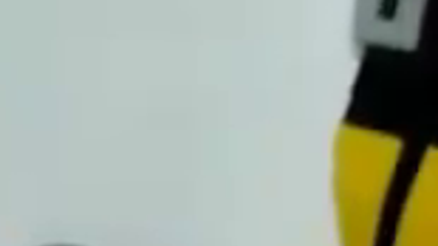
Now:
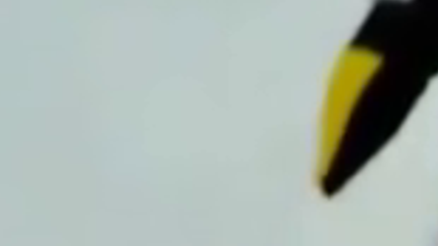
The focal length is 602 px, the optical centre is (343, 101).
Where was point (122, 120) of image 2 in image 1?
out of view
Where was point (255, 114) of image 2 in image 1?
[120, 55]
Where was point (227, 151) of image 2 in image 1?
[79, 102]
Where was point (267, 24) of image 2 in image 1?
out of view
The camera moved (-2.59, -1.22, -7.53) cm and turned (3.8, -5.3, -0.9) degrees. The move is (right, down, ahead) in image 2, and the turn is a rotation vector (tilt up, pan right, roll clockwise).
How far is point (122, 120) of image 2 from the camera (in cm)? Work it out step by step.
Match in image 1: out of view, so can't triangulate
Depth by eye ~ 35.2 cm
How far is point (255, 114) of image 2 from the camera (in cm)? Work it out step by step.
Match in image 1: (120, 55)
Lens distortion: too large to triangulate
Depth by eye ~ 34.2 cm
